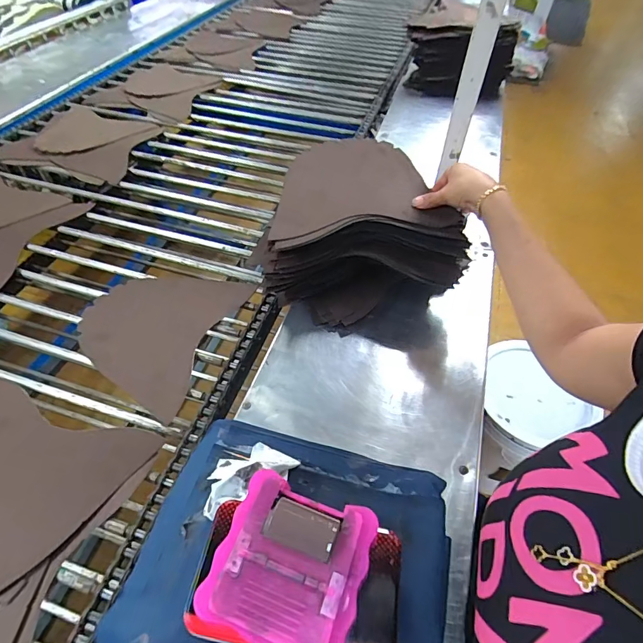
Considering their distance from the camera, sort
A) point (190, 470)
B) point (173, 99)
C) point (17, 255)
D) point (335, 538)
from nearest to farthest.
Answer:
point (335, 538)
point (190, 470)
point (17, 255)
point (173, 99)

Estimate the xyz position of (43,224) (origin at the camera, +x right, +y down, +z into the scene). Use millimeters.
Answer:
(-527, -184, 768)

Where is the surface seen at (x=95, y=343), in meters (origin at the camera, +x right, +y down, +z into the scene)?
(-0.325, 0.032, 0.583)

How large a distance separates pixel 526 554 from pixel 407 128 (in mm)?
987

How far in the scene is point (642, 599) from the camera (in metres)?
0.238

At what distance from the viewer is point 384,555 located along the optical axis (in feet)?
1.078

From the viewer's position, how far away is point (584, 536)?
0.745 ft

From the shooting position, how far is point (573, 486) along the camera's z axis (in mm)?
252

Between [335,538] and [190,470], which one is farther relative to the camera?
[190,470]

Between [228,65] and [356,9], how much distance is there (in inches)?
31.32

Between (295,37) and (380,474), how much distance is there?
162.0 centimetres

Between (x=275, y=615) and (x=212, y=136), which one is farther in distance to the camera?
(x=212, y=136)

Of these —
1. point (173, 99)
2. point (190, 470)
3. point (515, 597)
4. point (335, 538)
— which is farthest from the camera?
point (173, 99)

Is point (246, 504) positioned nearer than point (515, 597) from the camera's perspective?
No

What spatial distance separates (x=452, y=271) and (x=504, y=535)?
0.360 m

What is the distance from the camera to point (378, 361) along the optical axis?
571 millimetres

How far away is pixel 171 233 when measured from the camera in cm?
76.0

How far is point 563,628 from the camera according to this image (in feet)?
0.699

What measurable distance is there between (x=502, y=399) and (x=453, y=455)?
0.571m

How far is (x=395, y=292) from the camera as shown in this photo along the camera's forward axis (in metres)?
0.638

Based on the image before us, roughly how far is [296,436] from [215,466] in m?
0.099

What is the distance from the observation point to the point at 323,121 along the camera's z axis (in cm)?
107.1

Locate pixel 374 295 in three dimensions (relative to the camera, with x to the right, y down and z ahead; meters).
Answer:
(0.082, -0.041, 0.632)
